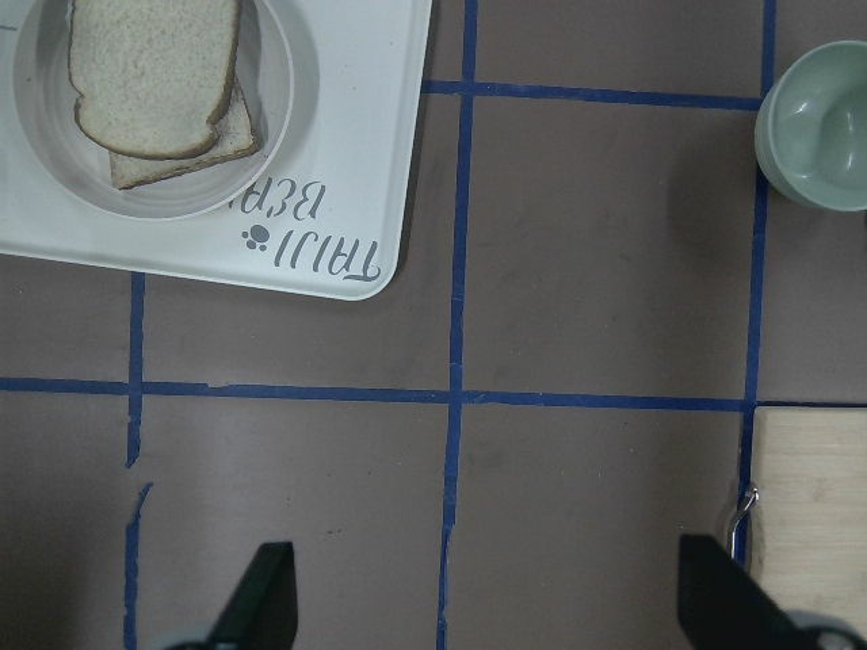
Laterally, the wooden cutting board at (808,522) lies away from the gripper tips by 275 mm to the right.
Laterally, the bread at (152,61) lies away from the gripper tips by 204 mm to the left.
Viewed through the wrist-mounted camera, the bread at (152,61) is displaced vertically from the gripper's boresight by 205 mm up.
In the gripper's forward direction, the gap from the tips to the wooden cutting board at (808,522) measures 314 mm.
The camera's distance to the bread at (152,61) comes out to 424 mm.
